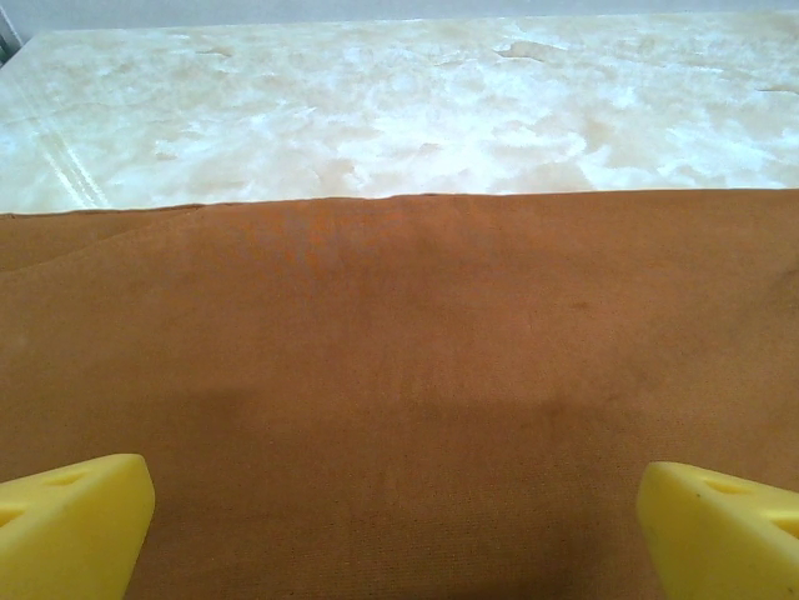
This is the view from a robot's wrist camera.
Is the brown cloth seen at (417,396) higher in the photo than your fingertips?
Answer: yes
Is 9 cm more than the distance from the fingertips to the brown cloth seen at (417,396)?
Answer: yes
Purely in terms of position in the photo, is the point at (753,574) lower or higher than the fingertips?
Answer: lower
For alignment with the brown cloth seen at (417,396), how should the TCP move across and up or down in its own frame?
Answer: right by 0.7 cm, down by 2.4 cm
